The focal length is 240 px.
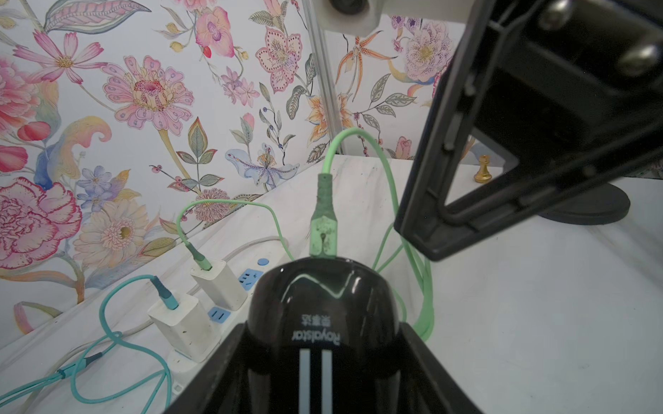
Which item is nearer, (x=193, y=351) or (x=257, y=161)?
(x=193, y=351)

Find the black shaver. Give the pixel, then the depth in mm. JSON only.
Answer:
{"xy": [322, 319], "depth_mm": 69}

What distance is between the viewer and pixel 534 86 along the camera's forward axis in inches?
2.64

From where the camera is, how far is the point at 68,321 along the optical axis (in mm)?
388

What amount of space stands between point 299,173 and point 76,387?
0.574 m

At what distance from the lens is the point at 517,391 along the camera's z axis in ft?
0.660

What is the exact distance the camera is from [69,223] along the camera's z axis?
1.394 ft

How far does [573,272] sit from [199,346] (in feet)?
1.355

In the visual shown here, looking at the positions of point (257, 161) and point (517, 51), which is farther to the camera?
point (257, 161)

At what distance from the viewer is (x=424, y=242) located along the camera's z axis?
7.3 cm

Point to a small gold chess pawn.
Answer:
(484, 169)

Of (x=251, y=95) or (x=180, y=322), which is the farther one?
(x=251, y=95)

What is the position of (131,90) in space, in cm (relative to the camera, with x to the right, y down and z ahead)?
(-39.5, -21.5, 45.7)

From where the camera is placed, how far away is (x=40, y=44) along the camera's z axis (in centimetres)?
36.8

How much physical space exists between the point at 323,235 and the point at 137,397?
32.3cm

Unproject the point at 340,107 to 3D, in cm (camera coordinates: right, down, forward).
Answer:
(3.0, -32.1, 81.7)

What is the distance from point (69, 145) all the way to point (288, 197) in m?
0.414

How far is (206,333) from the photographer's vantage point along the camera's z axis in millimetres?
249

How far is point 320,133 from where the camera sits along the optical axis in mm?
832
